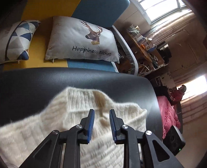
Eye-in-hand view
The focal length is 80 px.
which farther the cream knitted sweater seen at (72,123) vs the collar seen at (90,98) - The collar.
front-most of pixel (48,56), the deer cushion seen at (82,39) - Pixel (48,56).
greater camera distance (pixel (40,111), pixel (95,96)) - Pixel (95,96).
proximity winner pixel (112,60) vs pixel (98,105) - Pixel (98,105).
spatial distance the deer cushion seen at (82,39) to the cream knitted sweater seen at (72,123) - 40.6 cm.
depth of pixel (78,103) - 13.8 cm.
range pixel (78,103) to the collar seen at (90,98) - 2.8 cm.
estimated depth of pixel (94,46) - 41.5 cm.
